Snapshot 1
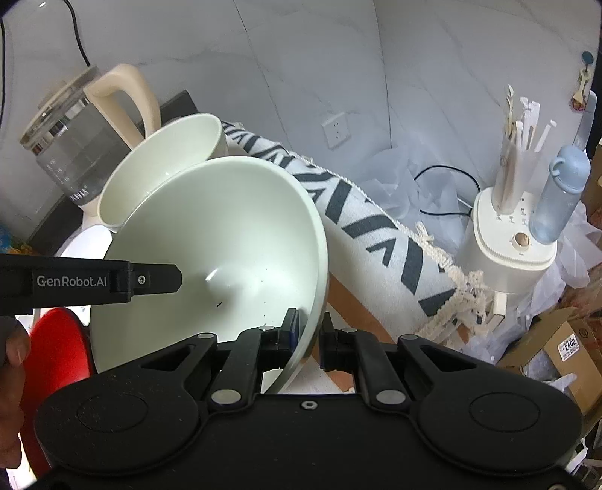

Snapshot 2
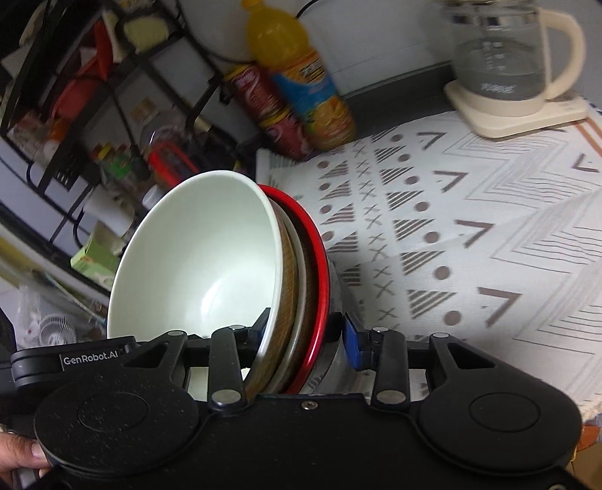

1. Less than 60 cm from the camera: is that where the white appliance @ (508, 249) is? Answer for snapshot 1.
yes
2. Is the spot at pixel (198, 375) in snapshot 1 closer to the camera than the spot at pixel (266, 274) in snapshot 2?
yes
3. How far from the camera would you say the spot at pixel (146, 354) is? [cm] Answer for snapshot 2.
7 cm
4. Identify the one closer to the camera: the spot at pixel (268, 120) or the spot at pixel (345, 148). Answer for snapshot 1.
the spot at pixel (268, 120)
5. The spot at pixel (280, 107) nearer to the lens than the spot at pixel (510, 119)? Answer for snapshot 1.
no
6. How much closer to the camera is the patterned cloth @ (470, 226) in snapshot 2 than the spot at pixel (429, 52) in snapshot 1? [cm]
28 cm
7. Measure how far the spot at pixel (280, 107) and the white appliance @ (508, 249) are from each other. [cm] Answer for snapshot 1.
56 cm
